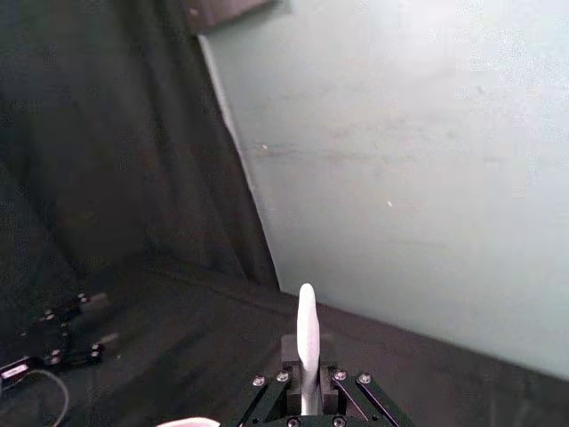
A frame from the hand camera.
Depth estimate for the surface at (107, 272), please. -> 77.6 cm
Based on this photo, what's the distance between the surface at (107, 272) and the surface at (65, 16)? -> 53.1 cm
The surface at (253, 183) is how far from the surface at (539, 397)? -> 75.6 cm
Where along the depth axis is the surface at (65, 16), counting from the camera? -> 68.6 cm
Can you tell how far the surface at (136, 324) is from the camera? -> 60.9 cm
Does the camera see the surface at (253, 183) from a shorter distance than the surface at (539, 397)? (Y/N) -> N
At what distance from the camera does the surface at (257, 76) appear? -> 78.6 cm
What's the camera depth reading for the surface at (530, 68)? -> 48.5 cm
